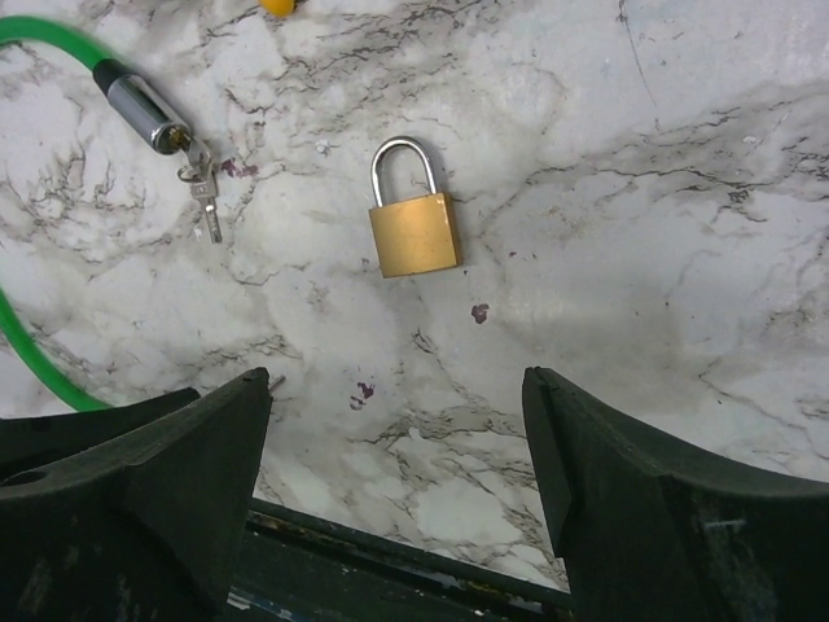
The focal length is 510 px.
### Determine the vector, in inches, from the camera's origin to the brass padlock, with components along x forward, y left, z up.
(8.3, 0.0, 1.4)

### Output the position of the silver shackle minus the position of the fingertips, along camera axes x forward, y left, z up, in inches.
(2.4, 0.0, 3.6)

